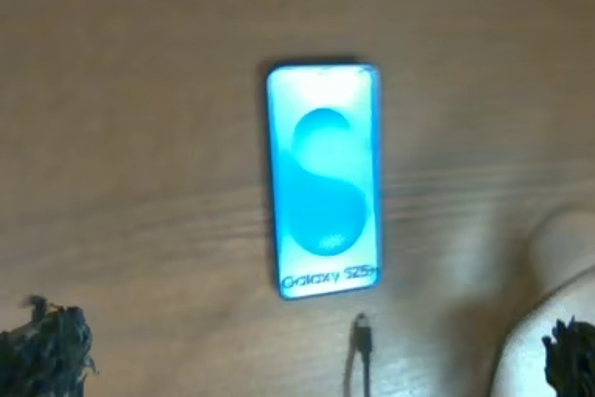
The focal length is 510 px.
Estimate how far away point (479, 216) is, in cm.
39.5
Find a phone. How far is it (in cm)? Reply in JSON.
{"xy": [323, 96], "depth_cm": 33.7}
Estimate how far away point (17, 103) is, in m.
0.291
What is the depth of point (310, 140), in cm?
33.8
